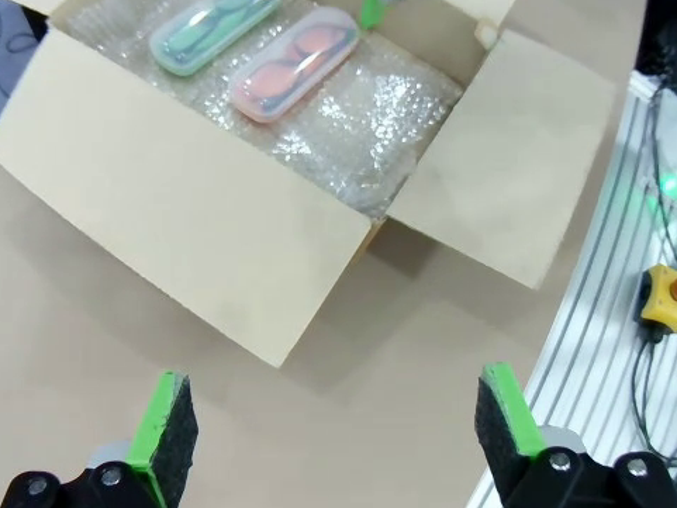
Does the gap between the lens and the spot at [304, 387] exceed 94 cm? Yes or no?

No.

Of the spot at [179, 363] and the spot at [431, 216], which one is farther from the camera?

The spot at [179, 363].

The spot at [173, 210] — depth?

37.5 cm.

